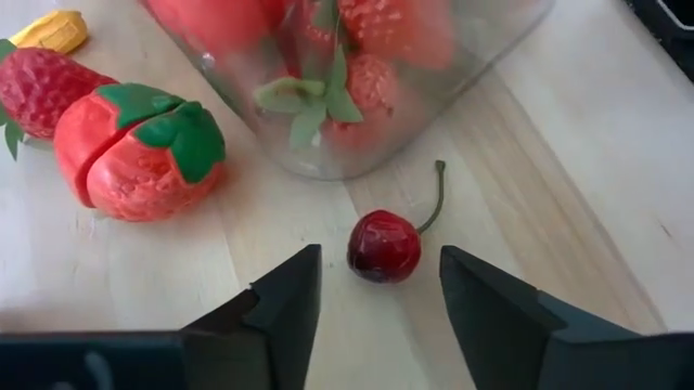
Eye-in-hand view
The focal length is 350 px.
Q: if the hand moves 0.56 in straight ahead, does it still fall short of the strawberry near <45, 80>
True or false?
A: True.
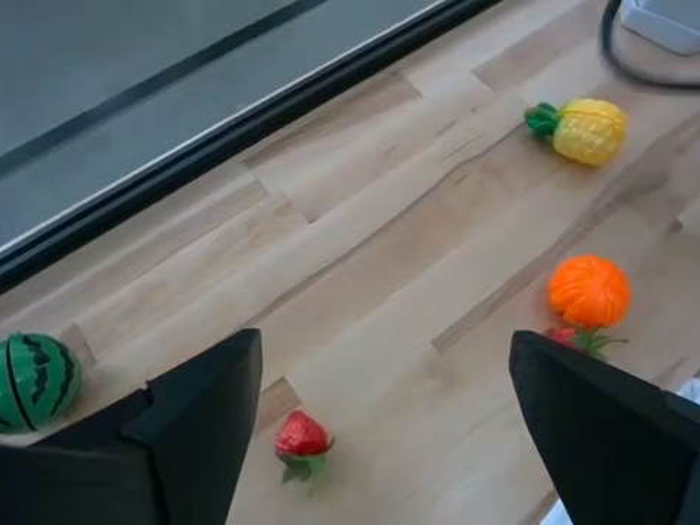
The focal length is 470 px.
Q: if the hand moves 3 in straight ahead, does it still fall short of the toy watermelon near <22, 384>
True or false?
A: True.
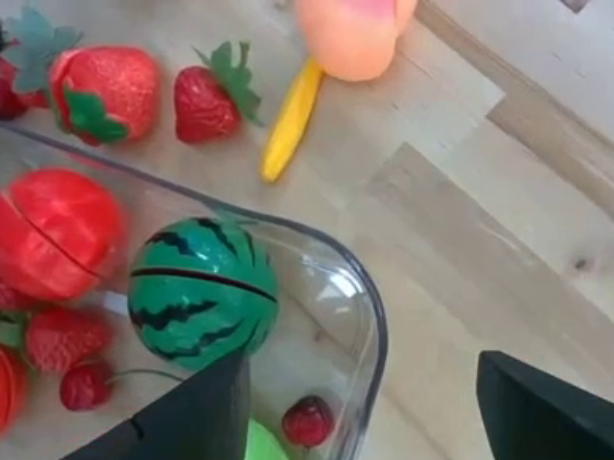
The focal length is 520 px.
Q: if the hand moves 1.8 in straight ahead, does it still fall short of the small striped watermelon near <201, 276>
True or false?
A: True.
